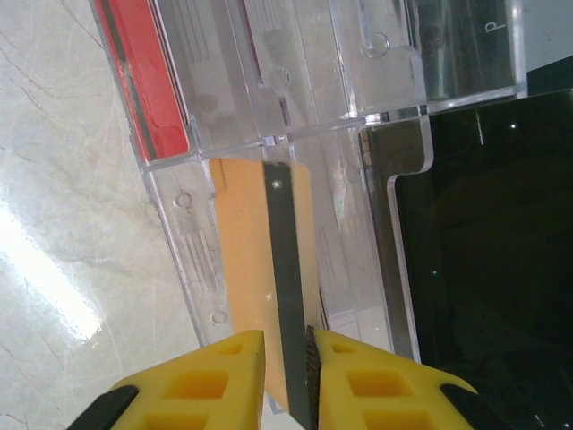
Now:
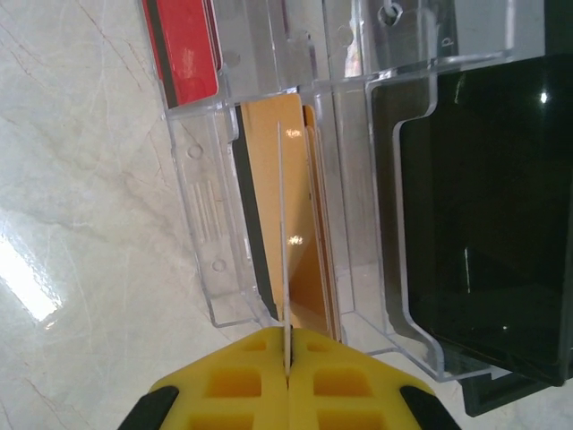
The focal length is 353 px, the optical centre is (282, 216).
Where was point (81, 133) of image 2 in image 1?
[97, 164]
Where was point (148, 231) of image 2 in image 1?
[173, 262]
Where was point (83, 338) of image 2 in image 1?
[114, 378]
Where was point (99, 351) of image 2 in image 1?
hidden
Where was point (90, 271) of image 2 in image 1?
[117, 308]
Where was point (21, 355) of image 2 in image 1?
[52, 399]
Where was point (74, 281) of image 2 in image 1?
[101, 320]
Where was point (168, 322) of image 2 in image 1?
hidden
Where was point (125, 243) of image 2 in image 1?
[150, 276]
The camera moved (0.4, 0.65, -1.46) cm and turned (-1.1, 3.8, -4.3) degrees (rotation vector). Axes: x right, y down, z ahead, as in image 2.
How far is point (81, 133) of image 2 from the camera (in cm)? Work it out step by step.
In image 1: (97, 164)
Lens distortion: small
Without the rotation = (97, 164) rotated by (1.1, -3.8, 4.3) degrees = (70, 140)
Parallax in x = 70 − 81 = -11 px
Pixels from centre = 70 − 282 = -212 px
Depth = (focal length × move right − pixels from centre × move ahead) / parallax = (353 × 0.4 − (-212) × (-1.46)) / (-11) = (141.2 − 309.52) / (-11) = -168.32 / (-11) = 15.3 cm
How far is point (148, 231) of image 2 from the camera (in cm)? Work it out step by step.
In image 1: (173, 262)
Lens distortion: small
Without the rotation = (173, 262) rotated by (1.1, -3.8, 4.3) degrees = (144, 247)
Parallax in y = 247 − 231 = 16 px
Pixels from centre = 247 − 216 = 31 px
Depth = (focal length × move down − pixels from centre × move ahead) / parallax = (353 × 0.65 − 31 × (-1.46)) / 16 = (229.45 − (-45.26)) / 16 = 274.71 / 16 = 17.2 cm
